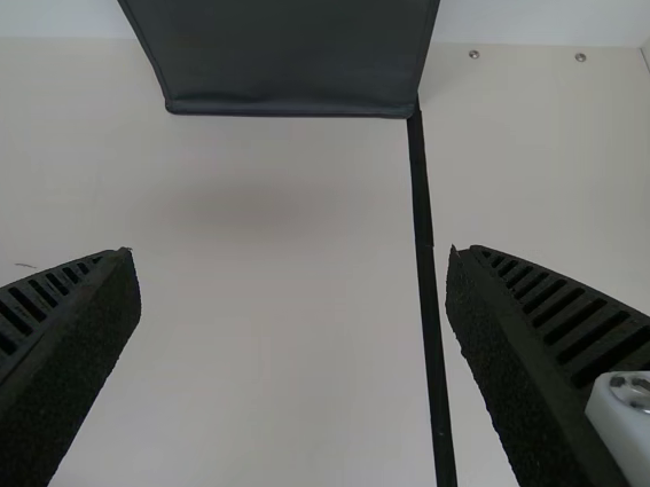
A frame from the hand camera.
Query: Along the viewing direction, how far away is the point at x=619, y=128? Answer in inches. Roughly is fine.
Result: I'd estimate 21 inches.
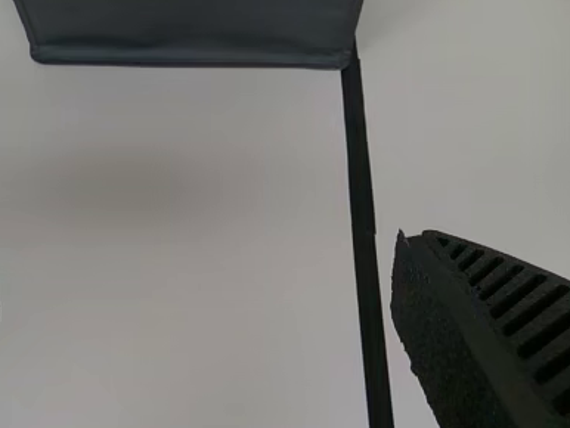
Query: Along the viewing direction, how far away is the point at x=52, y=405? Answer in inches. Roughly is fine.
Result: I'd estimate 16 inches.
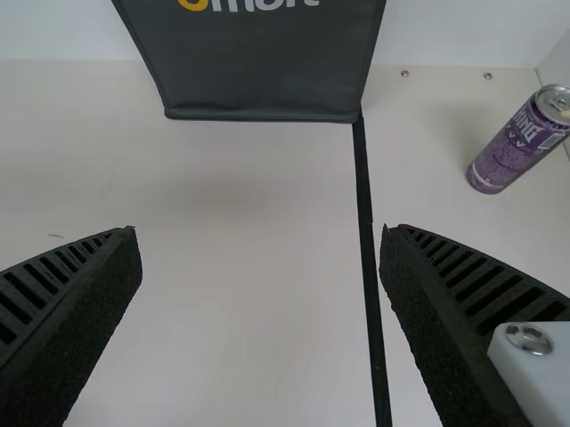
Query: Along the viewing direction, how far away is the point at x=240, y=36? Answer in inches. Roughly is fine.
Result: I'd estimate 16 inches.
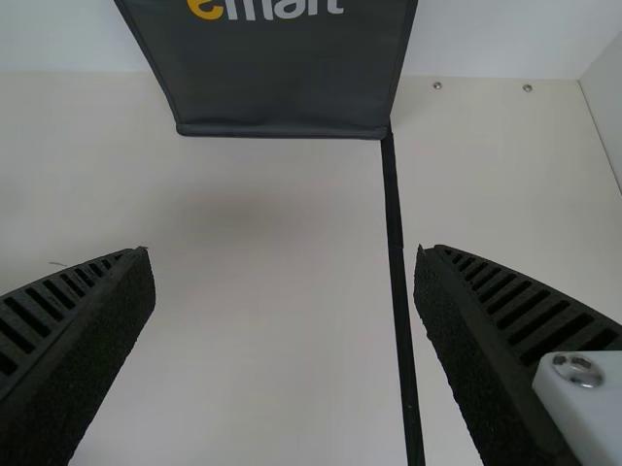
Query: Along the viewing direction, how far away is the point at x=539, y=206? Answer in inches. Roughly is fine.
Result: I'd estimate 19 inches.
